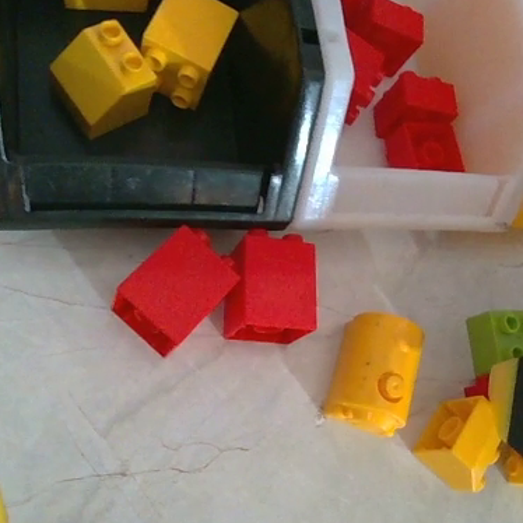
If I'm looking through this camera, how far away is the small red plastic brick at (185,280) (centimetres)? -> Approximately 21.2 centimetres.
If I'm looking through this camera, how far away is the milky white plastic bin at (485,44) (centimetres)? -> Approximately 27.8 centimetres.
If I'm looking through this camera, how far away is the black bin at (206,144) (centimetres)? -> Approximately 26.4 centimetres.
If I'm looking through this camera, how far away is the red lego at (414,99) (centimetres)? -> Approximately 27.8 centimetres.
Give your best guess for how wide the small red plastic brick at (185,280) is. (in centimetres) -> Approximately 3.1 centimetres.
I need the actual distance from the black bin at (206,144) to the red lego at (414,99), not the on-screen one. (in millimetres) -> Approximately 108 millimetres.
